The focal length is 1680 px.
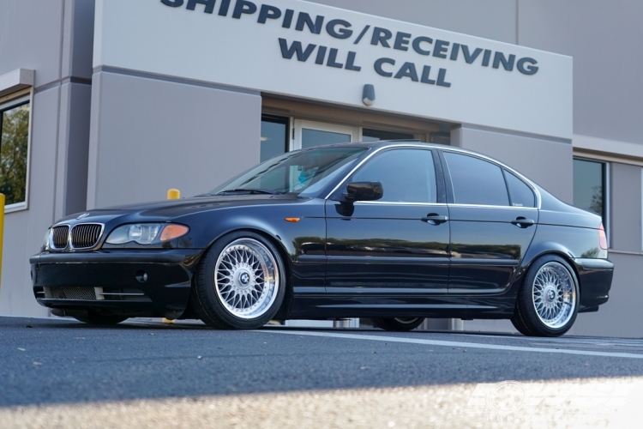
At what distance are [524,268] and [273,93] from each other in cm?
804

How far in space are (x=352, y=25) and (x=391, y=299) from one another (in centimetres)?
1074

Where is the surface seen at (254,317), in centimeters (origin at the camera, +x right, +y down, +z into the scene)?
(-44, 68, 1110)

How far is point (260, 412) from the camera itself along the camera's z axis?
4333mm

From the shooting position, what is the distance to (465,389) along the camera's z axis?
5068 millimetres

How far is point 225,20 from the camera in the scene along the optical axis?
20.6 meters

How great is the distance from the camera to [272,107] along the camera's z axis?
22.2 m

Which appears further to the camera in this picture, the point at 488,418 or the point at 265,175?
the point at 265,175

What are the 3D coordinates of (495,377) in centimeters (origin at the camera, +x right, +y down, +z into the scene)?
(56, 53, 546)

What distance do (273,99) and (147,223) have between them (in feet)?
36.1

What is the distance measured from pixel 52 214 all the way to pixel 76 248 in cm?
850

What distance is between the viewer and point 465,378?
5.33 metres

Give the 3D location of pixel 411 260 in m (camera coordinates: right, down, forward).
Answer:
(0.67, 0.34, 12.54)

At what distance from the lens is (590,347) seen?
9725 millimetres

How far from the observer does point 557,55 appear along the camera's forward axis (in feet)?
86.3

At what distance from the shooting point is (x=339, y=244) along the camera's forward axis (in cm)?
1188

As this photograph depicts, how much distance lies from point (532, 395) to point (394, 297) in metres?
7.14

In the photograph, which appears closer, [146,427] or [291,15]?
[146,427]

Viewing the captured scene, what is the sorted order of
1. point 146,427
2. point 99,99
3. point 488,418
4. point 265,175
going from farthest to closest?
point 99,99, point 265,175, point 488,418, point 146,427

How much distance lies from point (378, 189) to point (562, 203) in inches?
136

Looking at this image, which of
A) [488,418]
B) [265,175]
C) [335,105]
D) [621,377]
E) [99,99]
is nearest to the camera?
[488,418]

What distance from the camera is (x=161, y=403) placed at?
4156 mm

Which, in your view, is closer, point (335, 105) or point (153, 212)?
point (153, 212)
